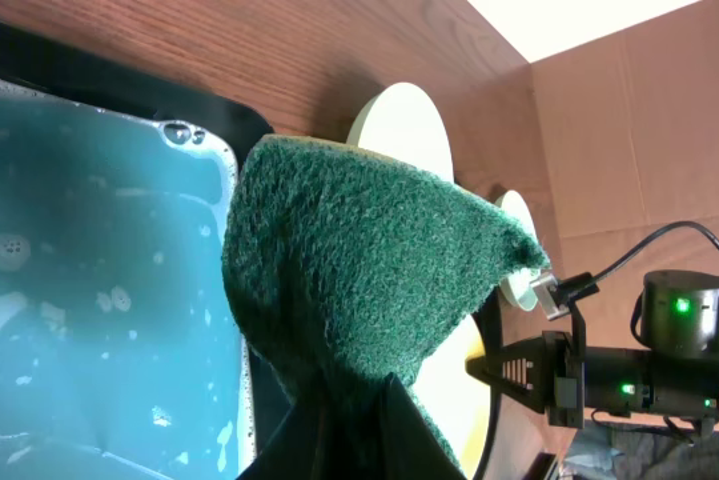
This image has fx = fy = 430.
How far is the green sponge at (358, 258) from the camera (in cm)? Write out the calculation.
Actual size ≈ 5.7 cm
Opposite edges: (258, 144), (435, 345)
Apparent size = √((435 − 258)² + (345 − 144)²) = 268 px
Distance from the camera = focal length × actual size / apparent size = 430 × 5.7 / 268 = 9.1 cm
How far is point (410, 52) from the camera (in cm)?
50.8
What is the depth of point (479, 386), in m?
0.462
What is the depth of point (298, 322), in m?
0.090
